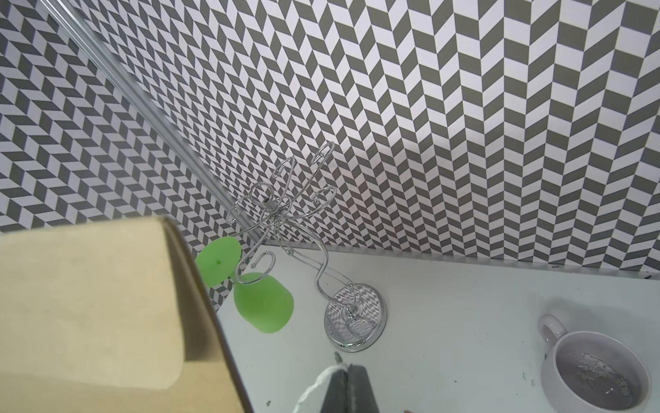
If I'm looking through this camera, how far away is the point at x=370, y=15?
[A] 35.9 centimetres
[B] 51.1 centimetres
[A]
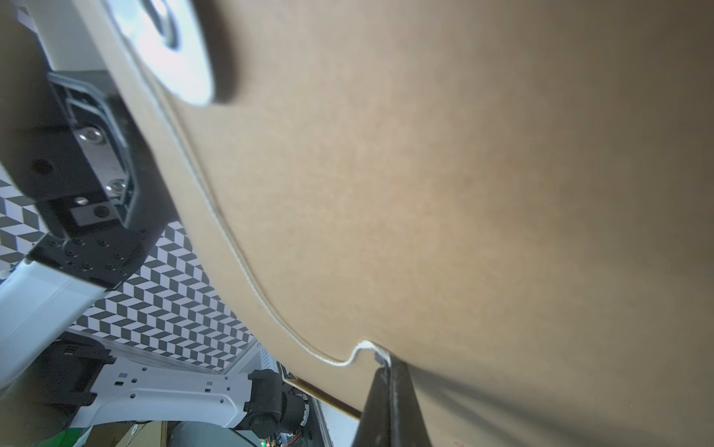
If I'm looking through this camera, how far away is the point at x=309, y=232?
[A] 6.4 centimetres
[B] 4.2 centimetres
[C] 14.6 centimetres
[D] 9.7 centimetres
[A]
